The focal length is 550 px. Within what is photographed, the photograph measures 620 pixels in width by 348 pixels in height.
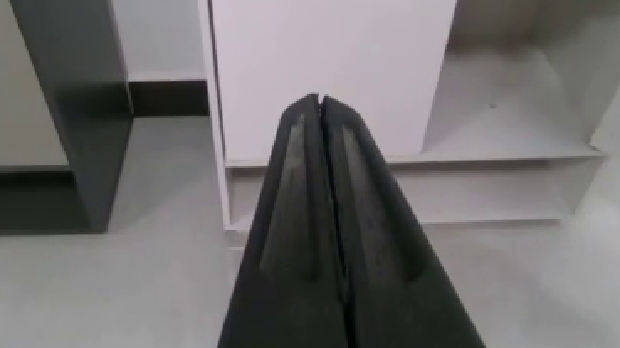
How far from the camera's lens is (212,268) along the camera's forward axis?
0.72 m

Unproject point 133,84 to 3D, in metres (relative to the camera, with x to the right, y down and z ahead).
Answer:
(-0.290, -0.146, 0.876)

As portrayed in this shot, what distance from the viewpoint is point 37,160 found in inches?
25.04

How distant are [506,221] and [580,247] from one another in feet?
0.33

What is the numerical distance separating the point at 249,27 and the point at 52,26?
0.23 m

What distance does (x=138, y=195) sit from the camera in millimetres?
795

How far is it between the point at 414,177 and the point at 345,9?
33.7 centimetres

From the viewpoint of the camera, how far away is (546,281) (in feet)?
2.44

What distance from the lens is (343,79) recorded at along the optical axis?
1.934 ft

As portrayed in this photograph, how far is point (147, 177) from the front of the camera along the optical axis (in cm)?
82.0

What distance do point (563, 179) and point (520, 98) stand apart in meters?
0.12

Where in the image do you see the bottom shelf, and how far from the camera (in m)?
(504, 106), 0.751 m

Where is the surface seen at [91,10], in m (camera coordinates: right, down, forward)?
(-0.291, -0.217, 0.701)

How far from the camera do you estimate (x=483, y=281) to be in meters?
0.74

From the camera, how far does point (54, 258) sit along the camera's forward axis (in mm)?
715
